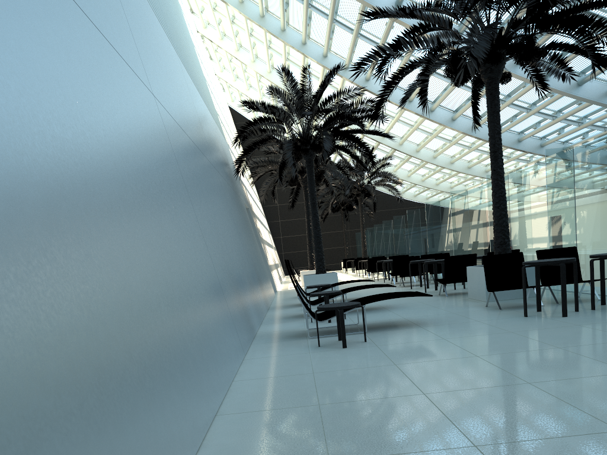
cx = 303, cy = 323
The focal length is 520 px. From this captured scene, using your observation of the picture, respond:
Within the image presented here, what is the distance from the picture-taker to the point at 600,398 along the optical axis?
348cm

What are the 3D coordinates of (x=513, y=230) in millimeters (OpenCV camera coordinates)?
(4925, -2184, 12148)

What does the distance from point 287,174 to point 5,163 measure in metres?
18.5

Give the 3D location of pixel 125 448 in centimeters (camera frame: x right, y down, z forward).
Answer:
(-77, 54, 223)

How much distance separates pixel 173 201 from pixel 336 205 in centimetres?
3196

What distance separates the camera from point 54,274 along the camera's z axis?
211 centimetres

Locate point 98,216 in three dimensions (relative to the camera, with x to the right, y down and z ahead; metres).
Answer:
(-1.13, -0.59, 2.85)

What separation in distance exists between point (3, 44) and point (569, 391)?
3.95m

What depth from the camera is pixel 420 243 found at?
20731 millimetres

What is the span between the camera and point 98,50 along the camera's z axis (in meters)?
4.12

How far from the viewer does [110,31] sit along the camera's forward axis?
4823 mm

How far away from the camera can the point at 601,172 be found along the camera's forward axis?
8526 millimetres

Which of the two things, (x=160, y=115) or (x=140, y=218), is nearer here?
(x=140, y=218)

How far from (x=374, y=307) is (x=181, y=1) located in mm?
16325

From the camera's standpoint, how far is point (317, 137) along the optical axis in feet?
49.7

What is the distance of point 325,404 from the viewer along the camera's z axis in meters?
4.01

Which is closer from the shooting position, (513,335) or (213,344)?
(213,344)

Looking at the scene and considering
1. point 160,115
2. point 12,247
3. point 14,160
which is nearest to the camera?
point 12,247

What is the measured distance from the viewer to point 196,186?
7141 mm

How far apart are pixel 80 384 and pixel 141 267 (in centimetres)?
145

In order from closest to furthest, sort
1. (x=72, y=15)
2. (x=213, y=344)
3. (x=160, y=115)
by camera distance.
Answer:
(x=72, y=15)
(x=213, y=344)
(x=160, y=115)

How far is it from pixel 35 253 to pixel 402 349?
4.46 metres

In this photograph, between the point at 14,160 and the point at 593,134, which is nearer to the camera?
the point at 14,160
